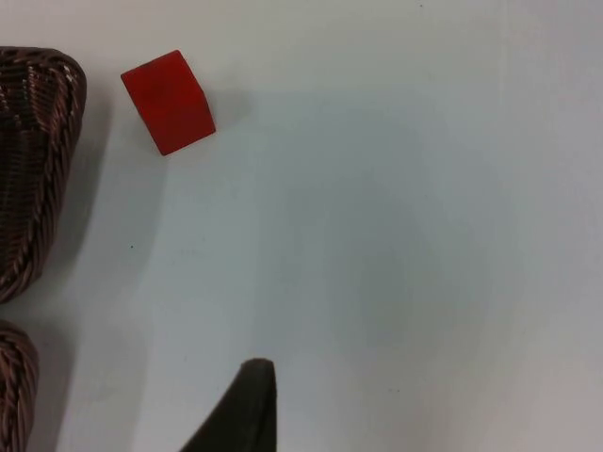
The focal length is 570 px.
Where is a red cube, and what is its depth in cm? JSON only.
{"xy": [169, 102], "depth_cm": 42.3}
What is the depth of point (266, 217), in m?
0.439
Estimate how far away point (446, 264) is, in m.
0.420
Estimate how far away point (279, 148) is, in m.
0.463
